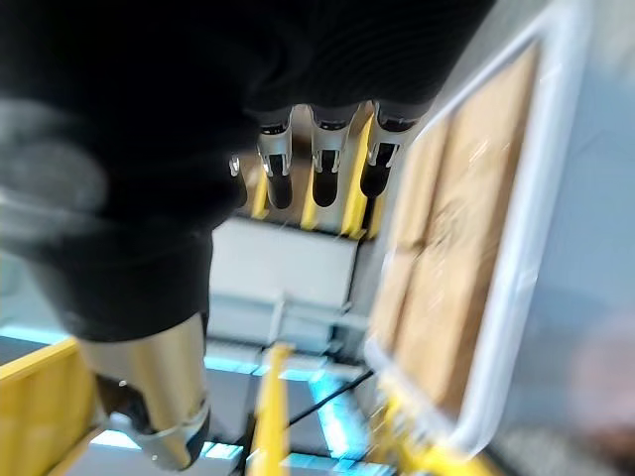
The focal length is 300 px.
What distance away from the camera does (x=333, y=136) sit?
0.131 m

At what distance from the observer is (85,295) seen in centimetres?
7.2

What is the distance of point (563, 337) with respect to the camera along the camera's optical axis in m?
0.301

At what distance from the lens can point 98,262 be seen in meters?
0.065

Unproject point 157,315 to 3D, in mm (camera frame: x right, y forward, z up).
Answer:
(-40, 79, -18)

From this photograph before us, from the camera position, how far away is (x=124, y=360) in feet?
0.277

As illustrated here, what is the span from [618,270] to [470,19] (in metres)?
0.370

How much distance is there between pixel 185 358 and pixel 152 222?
4.7 cm

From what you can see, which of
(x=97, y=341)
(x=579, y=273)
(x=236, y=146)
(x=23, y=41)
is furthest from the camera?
(x=579, y=273)

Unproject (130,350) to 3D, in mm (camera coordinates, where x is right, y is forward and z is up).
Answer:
(-49, 83, -28)

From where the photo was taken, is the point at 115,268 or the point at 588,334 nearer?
the point at 115,268

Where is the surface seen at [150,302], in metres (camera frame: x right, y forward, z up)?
(-0.041, 0.077, -0.014)

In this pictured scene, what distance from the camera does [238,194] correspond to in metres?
0.072

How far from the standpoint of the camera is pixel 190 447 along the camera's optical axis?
134 millimetres

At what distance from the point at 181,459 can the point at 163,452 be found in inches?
0.65

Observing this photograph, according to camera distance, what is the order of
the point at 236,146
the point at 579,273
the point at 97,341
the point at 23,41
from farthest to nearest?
the point at 579,273 → the point at 97,341 → the point at 236,146 → the point at 23,41

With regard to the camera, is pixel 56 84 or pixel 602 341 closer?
pixel 56 84

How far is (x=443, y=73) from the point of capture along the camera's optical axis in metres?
0.065

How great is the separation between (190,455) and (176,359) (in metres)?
0.087

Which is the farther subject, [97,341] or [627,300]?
[627,300]

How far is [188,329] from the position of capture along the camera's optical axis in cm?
8.5
